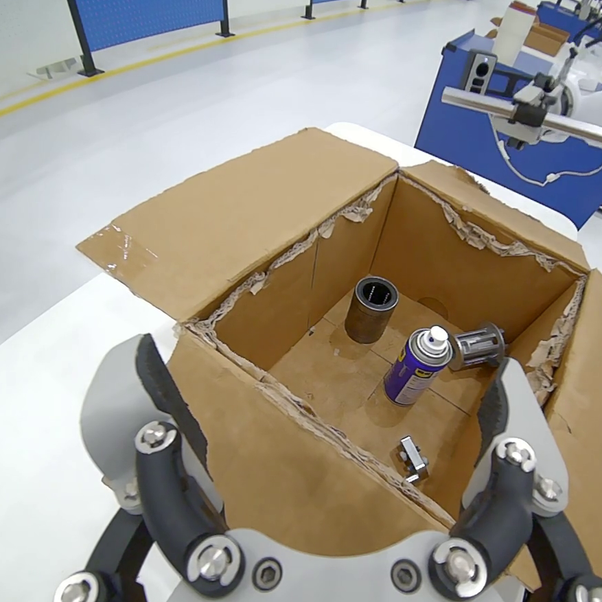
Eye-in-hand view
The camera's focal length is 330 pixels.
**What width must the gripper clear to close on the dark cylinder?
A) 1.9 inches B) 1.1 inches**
A) 1.9 inches

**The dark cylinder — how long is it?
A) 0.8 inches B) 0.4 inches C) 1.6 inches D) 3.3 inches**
D) 3.3 inches

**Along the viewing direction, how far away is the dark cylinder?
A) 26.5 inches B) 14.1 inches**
B) 14.1 inches

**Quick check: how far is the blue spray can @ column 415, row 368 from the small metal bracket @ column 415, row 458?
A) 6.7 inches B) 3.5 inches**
B) 3.5 inches

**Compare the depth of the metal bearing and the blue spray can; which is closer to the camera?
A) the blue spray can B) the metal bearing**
A) the blue spray can

